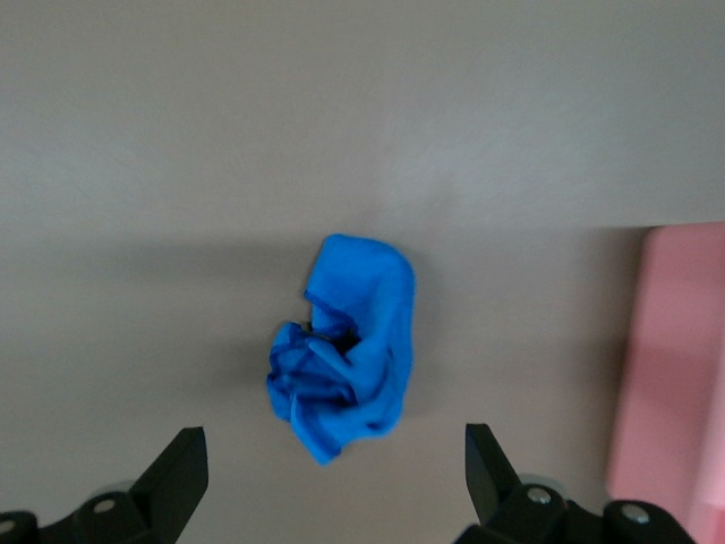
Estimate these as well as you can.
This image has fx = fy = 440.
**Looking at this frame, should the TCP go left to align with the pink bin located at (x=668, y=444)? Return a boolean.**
False

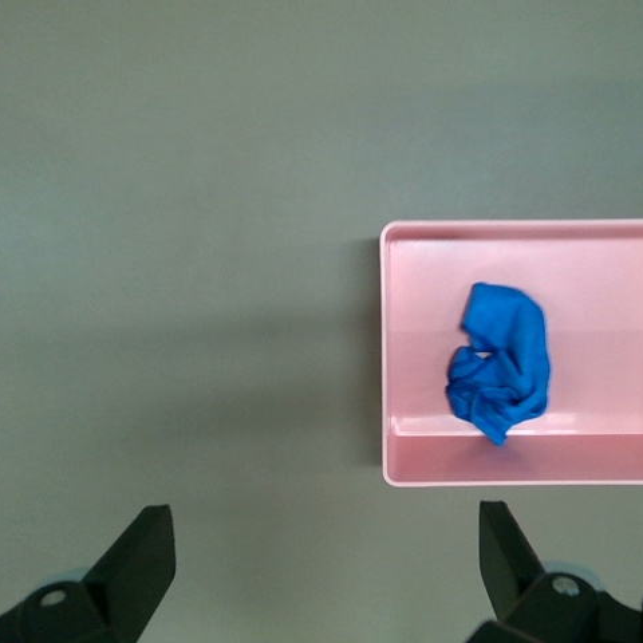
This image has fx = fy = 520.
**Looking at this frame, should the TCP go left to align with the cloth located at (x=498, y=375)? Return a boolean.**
False

